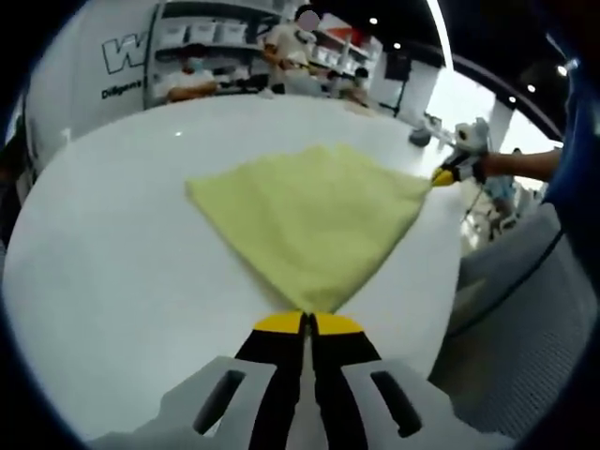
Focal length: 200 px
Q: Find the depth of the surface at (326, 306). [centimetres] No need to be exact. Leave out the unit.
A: 14
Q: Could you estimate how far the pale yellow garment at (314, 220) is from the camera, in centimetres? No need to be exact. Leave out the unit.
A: 21
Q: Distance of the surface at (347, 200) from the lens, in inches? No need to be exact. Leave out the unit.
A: 10
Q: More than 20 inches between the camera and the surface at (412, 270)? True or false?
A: False.
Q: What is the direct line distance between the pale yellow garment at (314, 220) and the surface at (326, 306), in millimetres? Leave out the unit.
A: 96
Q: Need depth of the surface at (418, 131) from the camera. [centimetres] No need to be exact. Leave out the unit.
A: 72
